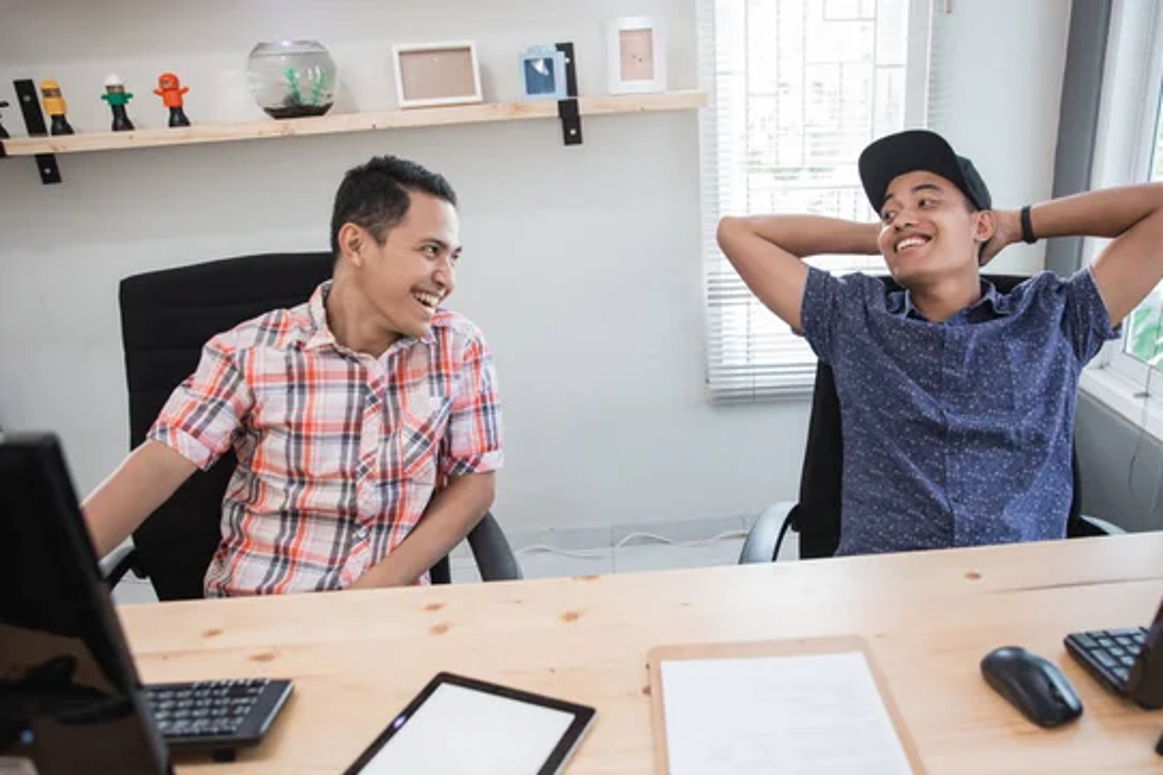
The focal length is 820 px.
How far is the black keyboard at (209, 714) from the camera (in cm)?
81.2
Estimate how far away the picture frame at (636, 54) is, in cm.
218.0
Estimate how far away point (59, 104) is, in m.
2.115
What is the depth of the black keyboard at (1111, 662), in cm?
86.5
